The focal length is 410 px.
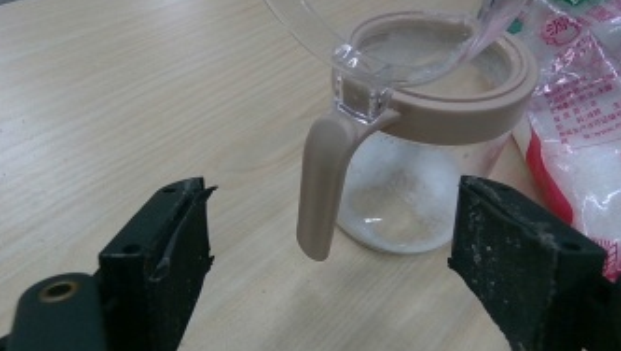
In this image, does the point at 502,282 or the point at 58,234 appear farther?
the point at 58,234

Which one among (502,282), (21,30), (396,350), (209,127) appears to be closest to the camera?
(502,282)

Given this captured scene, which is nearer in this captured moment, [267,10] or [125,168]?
[125,168]

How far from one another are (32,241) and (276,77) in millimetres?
195

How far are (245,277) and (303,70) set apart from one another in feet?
0.61

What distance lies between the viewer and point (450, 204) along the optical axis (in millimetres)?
176

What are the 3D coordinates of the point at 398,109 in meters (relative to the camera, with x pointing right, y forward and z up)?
(0.030, 0.141, 0.023)

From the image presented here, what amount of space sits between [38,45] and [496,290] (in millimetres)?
393

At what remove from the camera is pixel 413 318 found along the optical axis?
0.599 ft

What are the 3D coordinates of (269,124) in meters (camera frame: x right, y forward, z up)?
(-0.028, 0.274, 0.035)

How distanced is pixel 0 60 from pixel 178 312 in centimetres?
35.1

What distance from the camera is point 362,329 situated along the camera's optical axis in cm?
17.8

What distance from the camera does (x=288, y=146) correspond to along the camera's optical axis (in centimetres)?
25.9

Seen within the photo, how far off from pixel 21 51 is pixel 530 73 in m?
0.37

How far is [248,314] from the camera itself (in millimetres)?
181

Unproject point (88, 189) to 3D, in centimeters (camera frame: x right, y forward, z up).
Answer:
(-12.7, 22.8, -0.8)

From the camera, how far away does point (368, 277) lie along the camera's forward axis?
196 millimetres

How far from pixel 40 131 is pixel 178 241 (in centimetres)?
24.5

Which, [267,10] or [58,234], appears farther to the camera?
[267,10]

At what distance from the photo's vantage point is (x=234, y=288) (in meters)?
0.19

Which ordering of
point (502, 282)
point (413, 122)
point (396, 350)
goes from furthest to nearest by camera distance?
point (396, 350) > point (413, 122) > point (502, 282)

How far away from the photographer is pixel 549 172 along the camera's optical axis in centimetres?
20.6

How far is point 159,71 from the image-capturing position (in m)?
0.31
